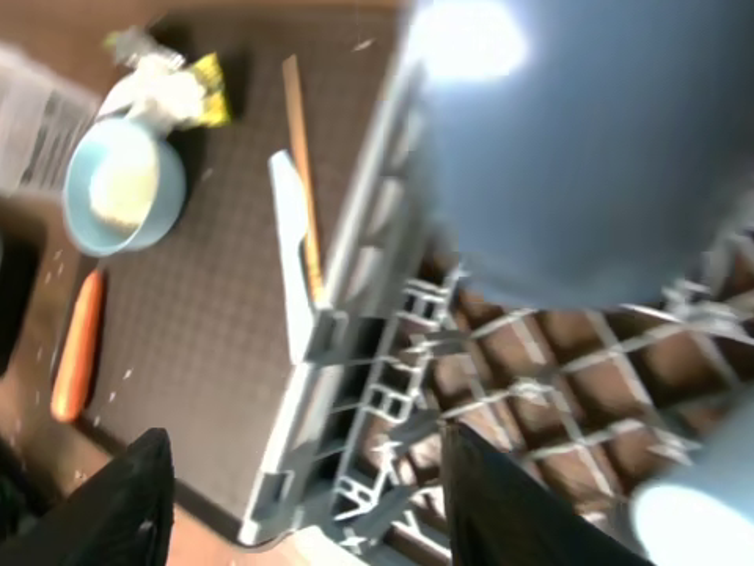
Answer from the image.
**Question:** If the left side of the image is trimmed away right up to the gripper, is the carrot removed?
**Answer:** Yes.

**Question:** Which side, right or left, should the arm veer to deliberately nudge the carrot?
**Answer:** Left.

